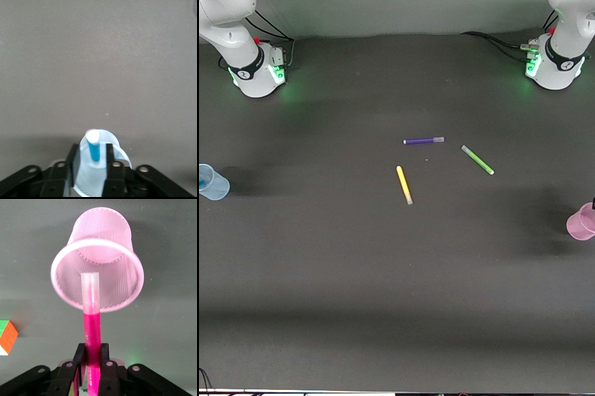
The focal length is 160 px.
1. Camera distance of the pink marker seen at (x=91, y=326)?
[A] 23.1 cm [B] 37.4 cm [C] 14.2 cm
C
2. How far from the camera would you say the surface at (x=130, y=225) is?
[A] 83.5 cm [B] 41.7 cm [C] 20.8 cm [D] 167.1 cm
C
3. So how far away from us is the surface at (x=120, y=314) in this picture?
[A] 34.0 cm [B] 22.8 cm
A
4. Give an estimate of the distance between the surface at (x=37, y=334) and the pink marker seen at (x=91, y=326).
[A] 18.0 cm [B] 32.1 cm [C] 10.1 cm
B
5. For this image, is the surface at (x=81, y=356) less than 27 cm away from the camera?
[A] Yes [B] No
A
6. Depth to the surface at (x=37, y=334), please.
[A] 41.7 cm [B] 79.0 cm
A
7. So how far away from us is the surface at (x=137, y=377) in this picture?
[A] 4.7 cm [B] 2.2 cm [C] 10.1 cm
C
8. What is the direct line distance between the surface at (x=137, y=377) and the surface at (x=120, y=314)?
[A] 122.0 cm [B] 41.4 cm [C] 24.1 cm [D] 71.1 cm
C
